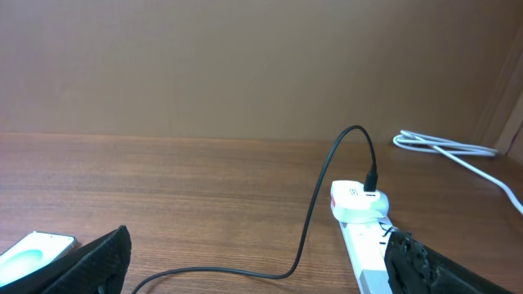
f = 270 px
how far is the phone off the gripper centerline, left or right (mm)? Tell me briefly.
Maybe 263 millimetres to the left.
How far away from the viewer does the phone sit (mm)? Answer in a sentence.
The camera is 319 millimetres from the phone.
